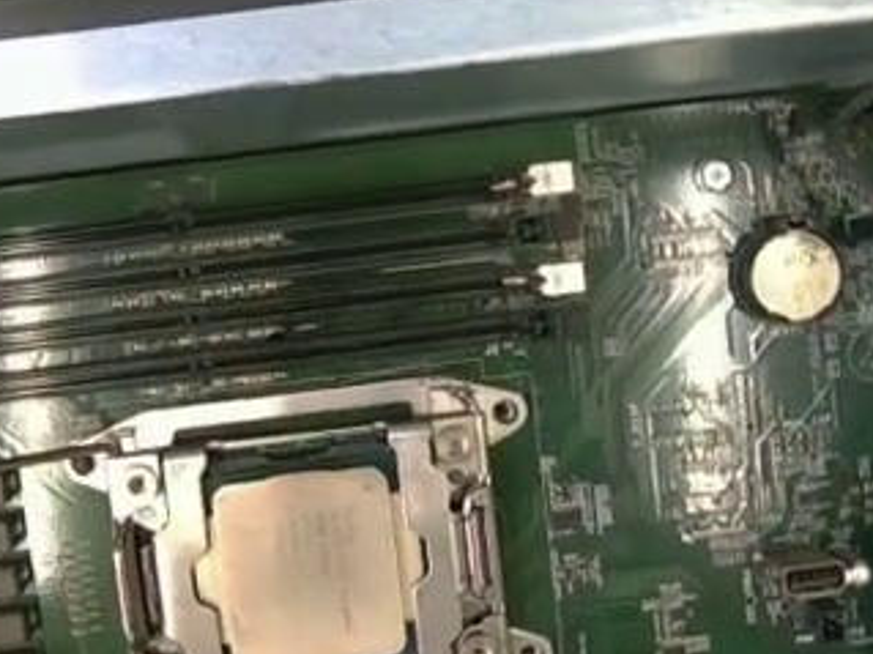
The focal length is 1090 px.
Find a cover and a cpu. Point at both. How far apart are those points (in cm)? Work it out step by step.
Cover: pixel (463, 548), depth: about 23.8 cm
Cpu: pixel (302, 570), depth: about 23.5 cm
Offset in the image plane: about 3.6 cm
Depth offset = 23.8 - 23.5 = 0.3 cm
Distance = sqrt(offset in the image plane^2 + depth offset^2) = sqrt(3.6^2 + 0.3^2) = 3.6 cm
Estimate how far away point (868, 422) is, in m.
0.24
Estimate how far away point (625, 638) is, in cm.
24.6
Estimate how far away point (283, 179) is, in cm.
23.8
